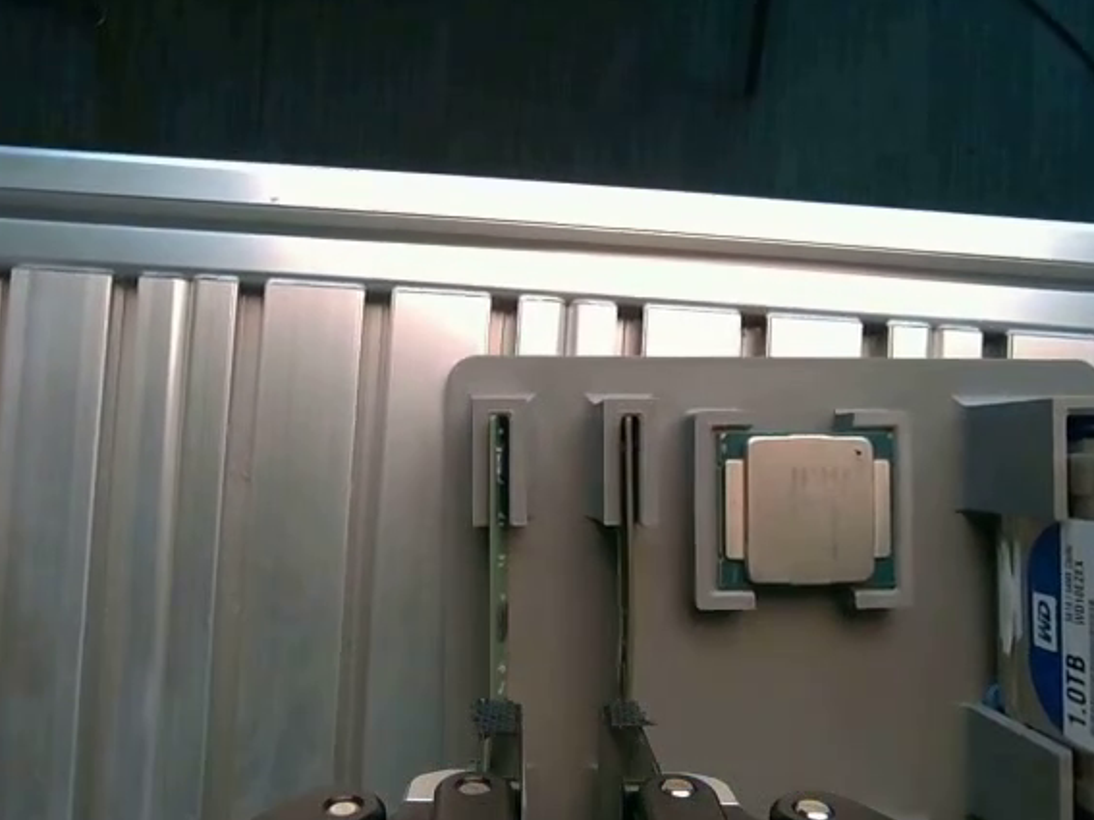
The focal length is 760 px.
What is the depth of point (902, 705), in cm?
23.3
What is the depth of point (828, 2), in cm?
113.5
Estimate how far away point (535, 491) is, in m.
0.232
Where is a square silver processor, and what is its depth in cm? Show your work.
Position in the image: (807, 479)
Opposite edges: (810, 435), (810, 583)
Apparent size = 583 - 435 = 148 px
Physical size ≈ 4.3 cm
Distance = focal length · physical size / apparent size = 760 · 4.3 / 148 = 22.1 cm
